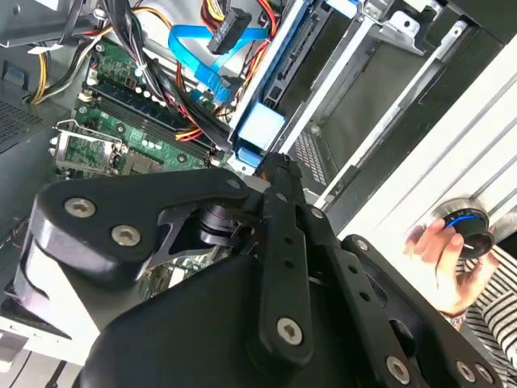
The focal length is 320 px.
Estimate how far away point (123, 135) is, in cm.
36.9
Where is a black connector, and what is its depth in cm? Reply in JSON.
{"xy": [237, 19], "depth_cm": 15.7}
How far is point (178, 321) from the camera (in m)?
0.06
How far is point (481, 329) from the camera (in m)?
0.69
